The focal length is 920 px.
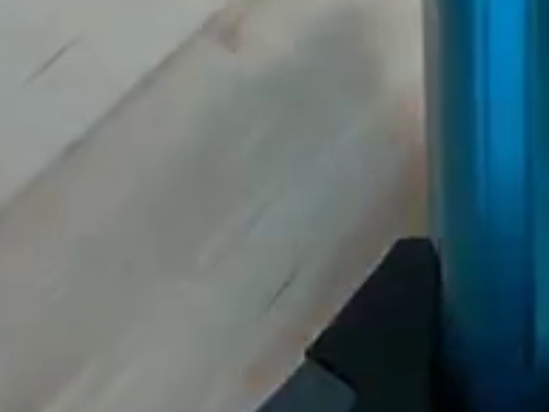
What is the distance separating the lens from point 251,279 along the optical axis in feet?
0.812

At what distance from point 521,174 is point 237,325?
0.595ft

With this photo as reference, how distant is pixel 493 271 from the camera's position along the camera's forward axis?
70 millimetres

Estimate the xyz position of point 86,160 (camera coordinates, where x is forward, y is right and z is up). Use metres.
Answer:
(0.241, -0.047, 0.012)

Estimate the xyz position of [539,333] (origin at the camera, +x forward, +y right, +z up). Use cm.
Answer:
(7.0, 2.1, -1.0)

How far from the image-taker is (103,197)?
0.789 ft

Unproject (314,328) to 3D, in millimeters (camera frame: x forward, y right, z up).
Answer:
(250, 11, -32)

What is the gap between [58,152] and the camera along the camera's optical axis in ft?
0.784

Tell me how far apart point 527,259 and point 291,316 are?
0.597 feet

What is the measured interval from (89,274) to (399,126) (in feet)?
0.316

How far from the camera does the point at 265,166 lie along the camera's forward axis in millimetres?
254

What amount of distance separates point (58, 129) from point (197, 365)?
2.72 inches

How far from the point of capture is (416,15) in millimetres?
276

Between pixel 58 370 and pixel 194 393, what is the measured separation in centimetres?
3.3

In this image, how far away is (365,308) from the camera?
85 mm

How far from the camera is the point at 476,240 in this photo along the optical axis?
71 millimetres

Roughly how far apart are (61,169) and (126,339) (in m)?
0.045

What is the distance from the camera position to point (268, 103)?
257mm
